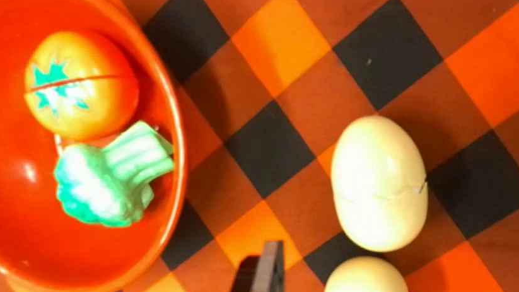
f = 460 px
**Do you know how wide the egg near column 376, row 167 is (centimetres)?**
4.1

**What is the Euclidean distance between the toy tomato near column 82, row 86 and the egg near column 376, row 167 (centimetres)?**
15.7

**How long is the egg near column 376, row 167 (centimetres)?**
6.0

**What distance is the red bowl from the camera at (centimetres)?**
27.1

